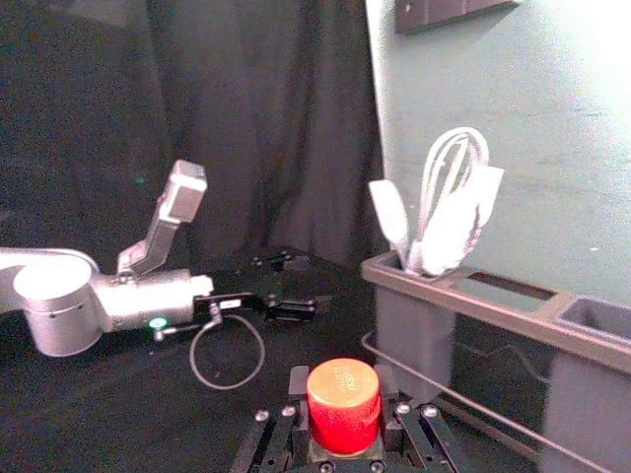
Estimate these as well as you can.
[INFO] direct distance the surface at column 481, row 209–the red cap at column 342, row 406: 22.8 centimetres
